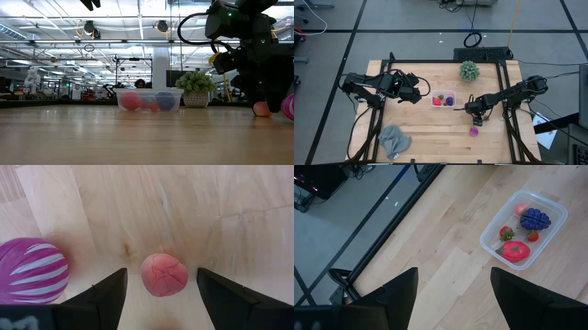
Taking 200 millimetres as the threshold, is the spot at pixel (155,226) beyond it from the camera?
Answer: no
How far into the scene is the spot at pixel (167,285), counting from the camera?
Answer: Somewhere near 92 millimetres.
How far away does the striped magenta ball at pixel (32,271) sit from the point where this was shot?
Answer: Somewhere near 95 millimetres.
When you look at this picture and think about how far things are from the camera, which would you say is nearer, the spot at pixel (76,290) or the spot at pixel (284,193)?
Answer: Should be the spot at pixel (284,193).
